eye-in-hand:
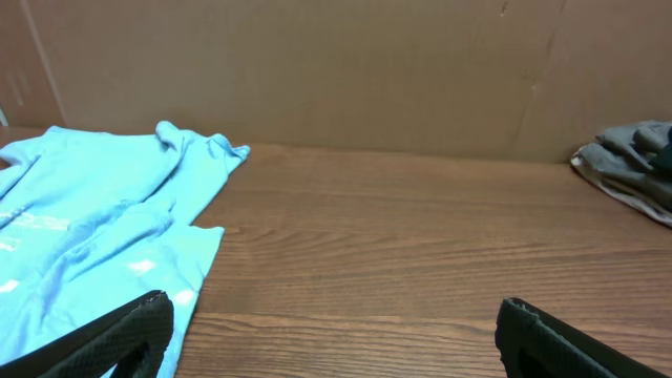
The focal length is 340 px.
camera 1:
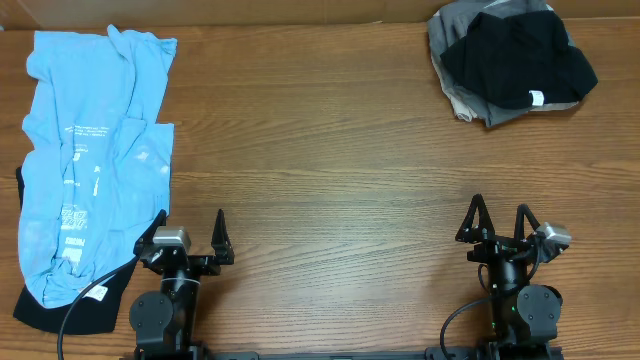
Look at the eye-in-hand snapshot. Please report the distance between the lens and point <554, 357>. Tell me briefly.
0.072 m or so.
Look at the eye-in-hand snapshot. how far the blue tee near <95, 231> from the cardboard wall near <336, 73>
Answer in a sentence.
My estimate is 0.404 m.
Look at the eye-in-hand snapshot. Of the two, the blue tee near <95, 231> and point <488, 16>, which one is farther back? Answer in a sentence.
Point <488, 16> is more distant.
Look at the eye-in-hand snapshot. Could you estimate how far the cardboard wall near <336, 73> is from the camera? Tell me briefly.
About 0.561 m from the camera.
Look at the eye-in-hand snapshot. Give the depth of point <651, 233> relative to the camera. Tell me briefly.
Looks like 0.466 m.
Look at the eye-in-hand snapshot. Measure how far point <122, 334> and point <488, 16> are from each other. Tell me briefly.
0.619 m
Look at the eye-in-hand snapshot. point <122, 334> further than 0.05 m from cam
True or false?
true
